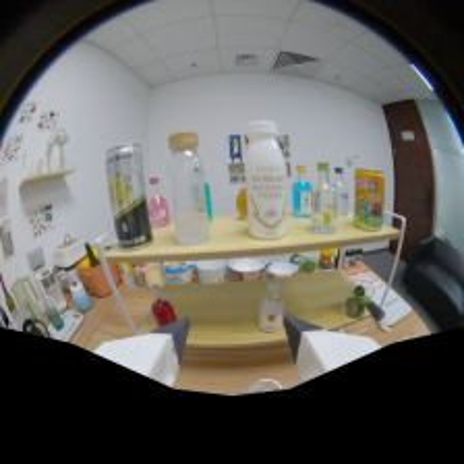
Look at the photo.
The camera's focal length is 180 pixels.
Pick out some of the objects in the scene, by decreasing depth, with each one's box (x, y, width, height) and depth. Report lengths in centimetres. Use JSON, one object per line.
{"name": "white bowl", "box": [267, 261, 31, 17], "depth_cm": 70.9}
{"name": "white bowl", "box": [228, 257, 39, 23], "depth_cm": 66.0}
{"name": "two-tier wooden shelf", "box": [106, 213, 294, 135], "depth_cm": 32.7}
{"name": "pink liquid bottle", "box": [147, 178, 23, 50], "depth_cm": 32.3}
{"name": "clear glass bottle", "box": [292, 166, 21, 52], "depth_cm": 30.5}
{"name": "clear glass bottle", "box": [336, 168, 12, 50], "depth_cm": 30.2}
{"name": "red liquid bottle", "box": [151, 298, 25, 29], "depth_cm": 26.4}
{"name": "clear glass bottle", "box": [259, 280, 25, 51], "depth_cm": 25.7}
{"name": "clear glass bottle", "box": [170, 130, 39, 114], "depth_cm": 21.7}
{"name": "clear glass bottle", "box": [311, 164, 27, 70], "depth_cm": 21.6}
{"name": "orange drink can", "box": [354, 170, 31, 60], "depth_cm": 20.1}
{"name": "white plastic bottle", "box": [244, 120, 44, 118], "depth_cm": 20.0}
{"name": "black and silver can", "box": [106, 143, 47, 106], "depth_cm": 18.9}

